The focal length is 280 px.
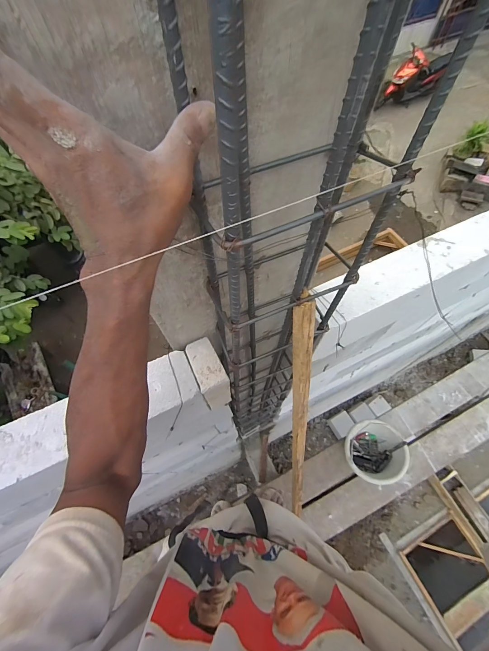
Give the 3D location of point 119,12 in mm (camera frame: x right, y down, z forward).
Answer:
(-74, -185, 168)

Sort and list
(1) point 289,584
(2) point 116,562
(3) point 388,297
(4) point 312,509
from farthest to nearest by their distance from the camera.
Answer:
1. (4) point 312,509
2. (3) point 388,297
3. (1) point 289,584
4. (2) point 116,562

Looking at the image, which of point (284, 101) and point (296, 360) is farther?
point (296, 360)

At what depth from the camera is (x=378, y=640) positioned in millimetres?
217

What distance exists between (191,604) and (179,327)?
1.170 feet

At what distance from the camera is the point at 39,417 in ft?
1.62

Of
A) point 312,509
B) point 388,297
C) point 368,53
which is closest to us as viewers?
point 368,53

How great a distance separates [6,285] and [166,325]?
7.503 ft

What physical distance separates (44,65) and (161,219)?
0.355 feet

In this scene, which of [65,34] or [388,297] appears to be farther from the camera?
[388,297]

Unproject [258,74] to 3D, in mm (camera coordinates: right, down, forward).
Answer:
(11, -199, 225)

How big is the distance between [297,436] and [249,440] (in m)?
1.11

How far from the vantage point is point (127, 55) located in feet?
0.61

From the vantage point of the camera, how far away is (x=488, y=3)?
16.5cm

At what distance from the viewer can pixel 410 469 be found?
1373 mm

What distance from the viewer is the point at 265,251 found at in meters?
0.42

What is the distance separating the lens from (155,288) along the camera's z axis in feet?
1.28

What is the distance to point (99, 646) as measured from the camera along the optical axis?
0.648ft

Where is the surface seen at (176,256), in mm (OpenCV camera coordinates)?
(-84, -86, 352)

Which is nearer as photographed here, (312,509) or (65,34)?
(65,34)

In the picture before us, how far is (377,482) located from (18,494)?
4.136 ft

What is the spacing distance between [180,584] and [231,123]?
384mm

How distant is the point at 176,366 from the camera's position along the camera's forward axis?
52.8 cm
